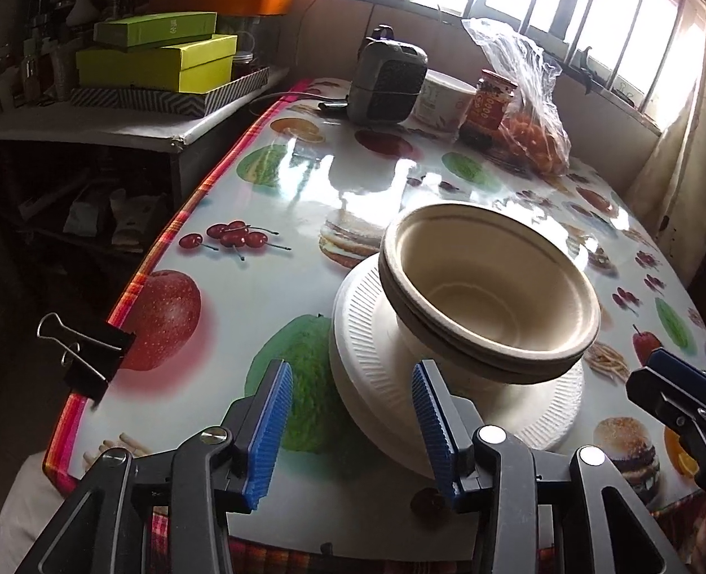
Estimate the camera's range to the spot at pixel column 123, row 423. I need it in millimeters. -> 147
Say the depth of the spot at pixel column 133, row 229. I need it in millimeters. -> 538
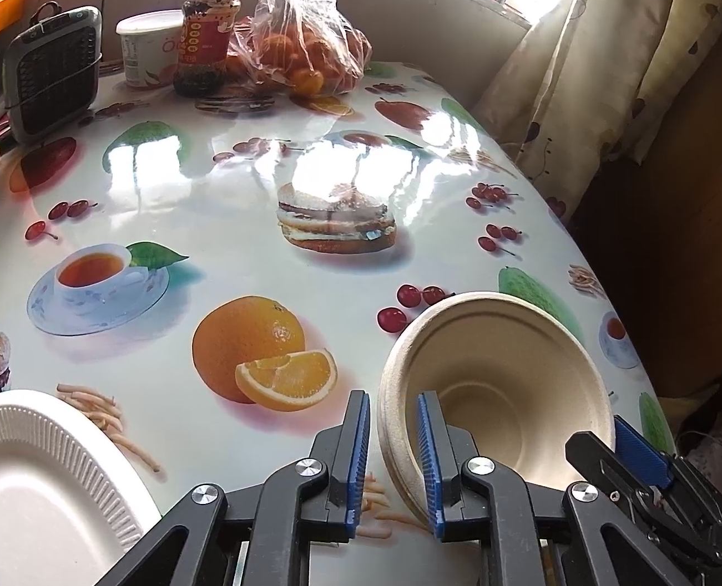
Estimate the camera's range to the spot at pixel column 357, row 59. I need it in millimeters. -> 389
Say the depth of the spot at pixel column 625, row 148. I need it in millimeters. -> 690
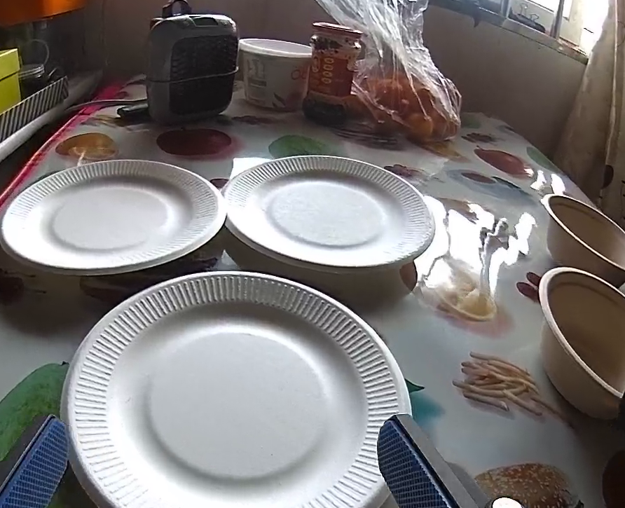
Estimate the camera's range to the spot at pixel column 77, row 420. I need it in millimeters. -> 165
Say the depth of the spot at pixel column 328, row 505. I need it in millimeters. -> 162
